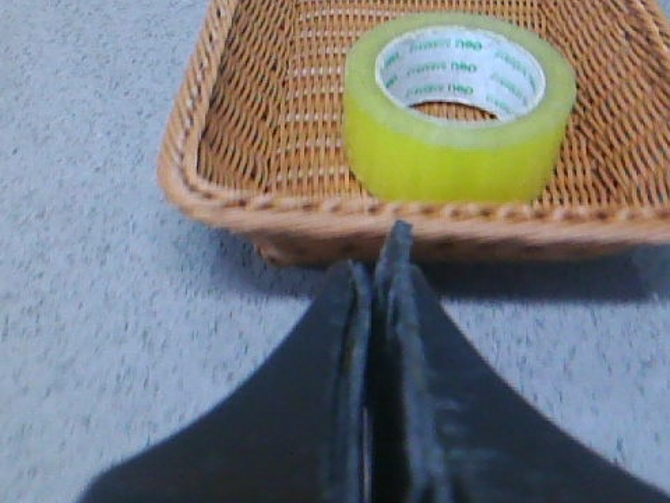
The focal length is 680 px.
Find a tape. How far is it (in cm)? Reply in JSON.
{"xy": [486, 63], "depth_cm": 36.2}
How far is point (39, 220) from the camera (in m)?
0.33
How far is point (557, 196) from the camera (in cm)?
34.3
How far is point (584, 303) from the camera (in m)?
0.31
